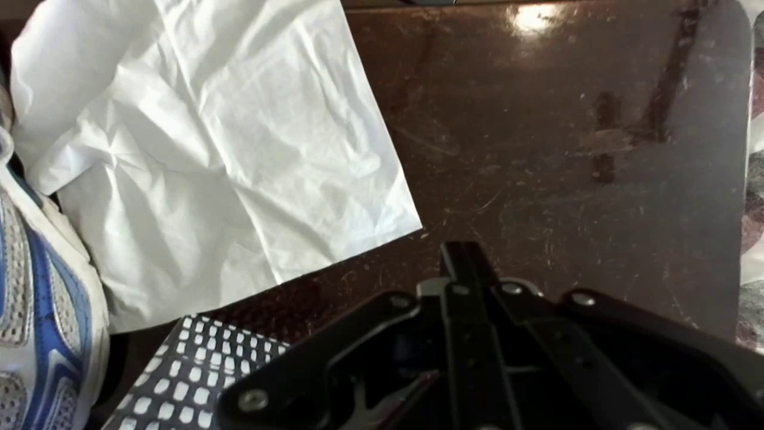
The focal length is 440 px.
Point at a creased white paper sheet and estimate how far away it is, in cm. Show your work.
Position in the image: (200, 133)
Opposite edges: (38, 188), (362, 68)
Size in pixels = sqrt((362 - 38)^2 + (188 - 68)^2) = 346 px
Real size: about 19.3 cm
Depth = focal length * real size / size in pixels = 440 * 19.3 / 346 = 24.5 cm
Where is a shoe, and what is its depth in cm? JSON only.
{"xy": [54, 315], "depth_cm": 22.3}
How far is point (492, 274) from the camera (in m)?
0.140
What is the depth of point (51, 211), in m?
0.241
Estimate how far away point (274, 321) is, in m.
0.287
